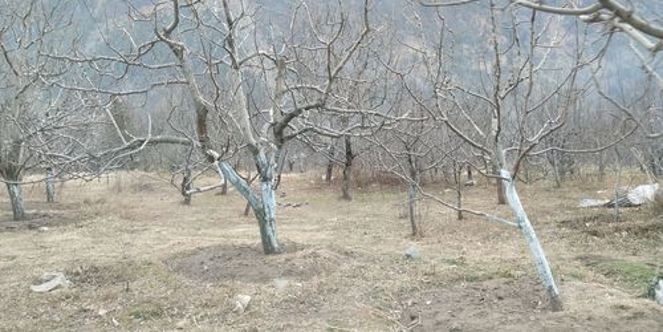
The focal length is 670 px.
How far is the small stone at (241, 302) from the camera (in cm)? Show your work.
Opposite edges: (242, 294), (242, 312)
Real size ≈ 17.4 cm
Size in pixels = 312 - 294 = 18 px
Distance from the camera = focal length · real size / size in pixels = 670 · 17.4 / 18 = 647.7 cm
